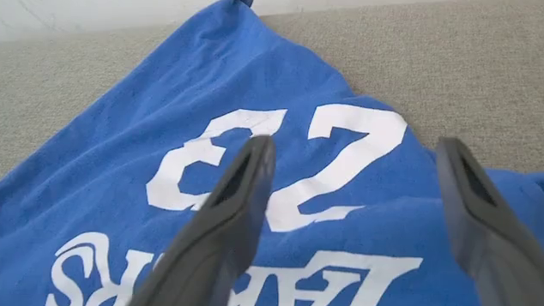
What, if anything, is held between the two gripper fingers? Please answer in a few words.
Nothing is held.
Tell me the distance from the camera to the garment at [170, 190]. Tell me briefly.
Estimated at 24.9 cm.
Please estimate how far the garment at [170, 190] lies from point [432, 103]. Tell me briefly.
Somewhere around 16.0 cm.
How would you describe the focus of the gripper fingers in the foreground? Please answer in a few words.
Blurry and out of focus.
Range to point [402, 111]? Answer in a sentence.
That's 25.6 cm.
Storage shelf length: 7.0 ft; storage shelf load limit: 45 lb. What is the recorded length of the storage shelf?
The recorded length of the storage shelf is 7.0 ft.
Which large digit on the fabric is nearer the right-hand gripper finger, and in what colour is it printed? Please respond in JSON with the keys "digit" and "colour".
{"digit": 2, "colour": "white"}
